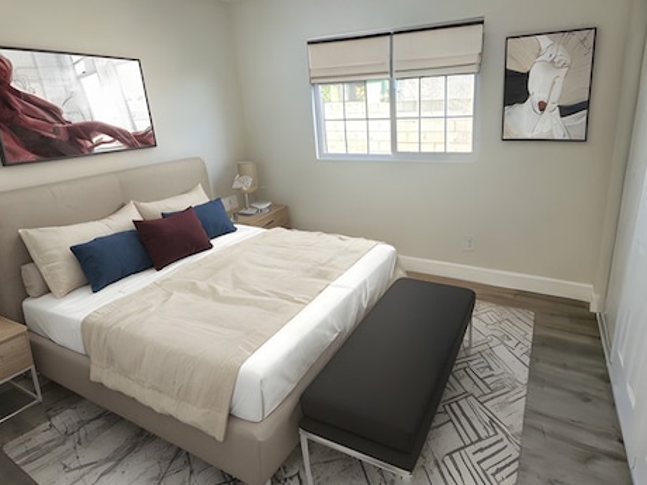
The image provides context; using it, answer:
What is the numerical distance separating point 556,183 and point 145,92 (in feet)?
11.2

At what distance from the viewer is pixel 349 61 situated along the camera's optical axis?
3.25m

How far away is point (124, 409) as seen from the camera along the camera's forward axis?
2.04 meters

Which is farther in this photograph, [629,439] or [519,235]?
[519,235]

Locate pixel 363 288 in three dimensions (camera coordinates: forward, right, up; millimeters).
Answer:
(2200, 255, -270)

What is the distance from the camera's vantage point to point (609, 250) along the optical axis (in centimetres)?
253

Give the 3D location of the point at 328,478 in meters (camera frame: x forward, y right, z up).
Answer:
(1.75, 0.04, -1.06)

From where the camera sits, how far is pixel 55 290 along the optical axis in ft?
7.81

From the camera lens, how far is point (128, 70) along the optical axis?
301 centimetres

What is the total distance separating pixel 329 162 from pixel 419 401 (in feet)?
8.85

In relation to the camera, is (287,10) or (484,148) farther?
(287,10)

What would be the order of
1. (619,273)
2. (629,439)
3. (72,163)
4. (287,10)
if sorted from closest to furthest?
(629,439) → (619,273) → (72,163) → (287,10)

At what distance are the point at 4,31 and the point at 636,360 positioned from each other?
12.9ft

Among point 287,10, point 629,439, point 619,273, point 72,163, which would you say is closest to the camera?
point 629,439

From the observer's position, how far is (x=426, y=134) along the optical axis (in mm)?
3179

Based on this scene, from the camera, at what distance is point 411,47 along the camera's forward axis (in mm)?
2923

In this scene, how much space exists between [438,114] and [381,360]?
2280 mm

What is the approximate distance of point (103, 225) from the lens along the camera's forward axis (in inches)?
105

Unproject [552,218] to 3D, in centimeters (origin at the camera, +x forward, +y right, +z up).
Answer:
(277, 186, 20)

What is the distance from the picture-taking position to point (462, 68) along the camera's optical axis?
8.99ft

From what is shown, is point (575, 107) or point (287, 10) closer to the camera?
point (575, 107)

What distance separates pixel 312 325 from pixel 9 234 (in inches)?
75.9

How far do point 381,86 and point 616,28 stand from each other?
1.80 metres
